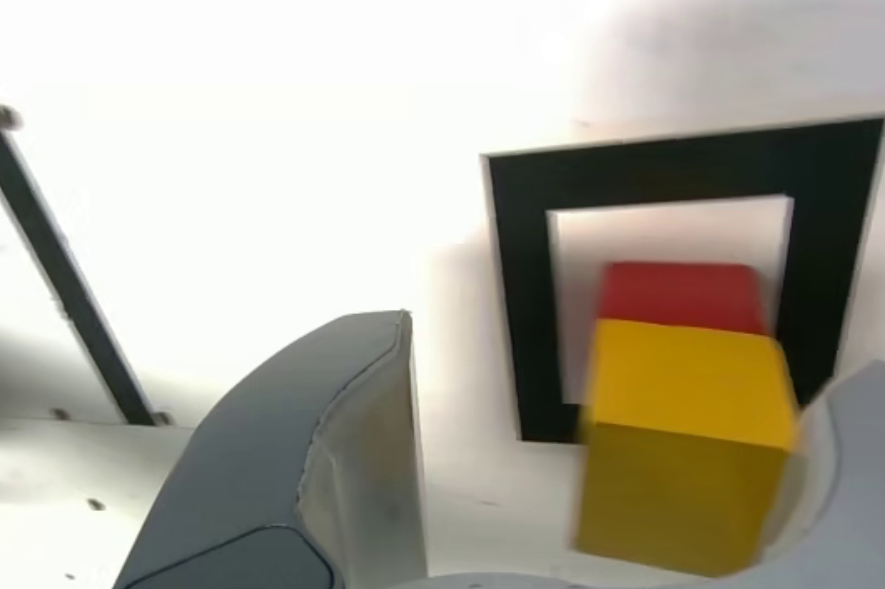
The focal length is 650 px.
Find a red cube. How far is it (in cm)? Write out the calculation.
Position in the image: (677, 292)
Edge pixels: (599, 284), (762, 300)
Apparent size = √((762 − 599)² + (300 − 284)²) = 164 px
Physical size ≈ 4.1 cm
Distance = focal length × physical size ÷ apparent size = 650 × 4.1 ÷ 164 = 16.2 cm
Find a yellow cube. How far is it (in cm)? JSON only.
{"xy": [683, 461], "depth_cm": 12.9}
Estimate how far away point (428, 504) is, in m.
0.281
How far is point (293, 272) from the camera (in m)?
0.230
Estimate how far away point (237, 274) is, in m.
0.238
